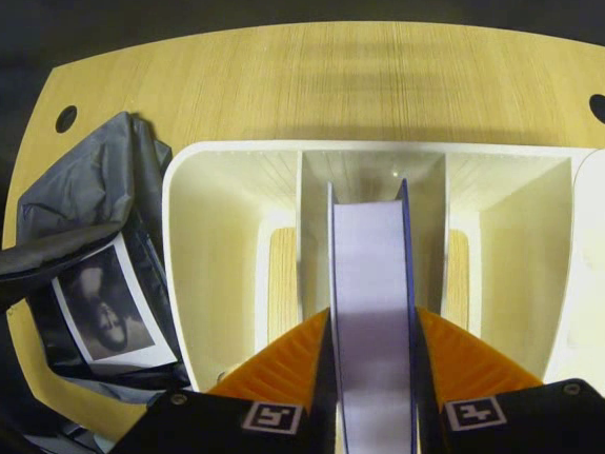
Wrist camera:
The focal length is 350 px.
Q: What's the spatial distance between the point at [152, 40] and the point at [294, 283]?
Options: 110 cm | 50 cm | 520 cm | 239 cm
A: 50 cm
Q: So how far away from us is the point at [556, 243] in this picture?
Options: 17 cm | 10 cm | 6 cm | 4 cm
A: 17 cm
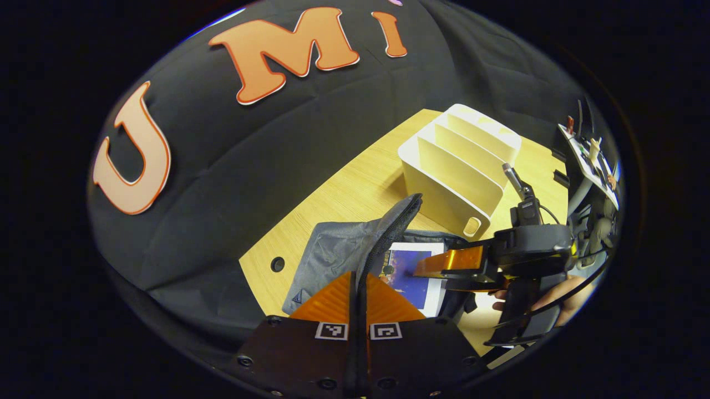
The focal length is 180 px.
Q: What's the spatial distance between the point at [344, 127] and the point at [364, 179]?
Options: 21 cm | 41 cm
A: 21 cm
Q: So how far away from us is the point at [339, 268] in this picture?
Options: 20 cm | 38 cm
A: 38 cm
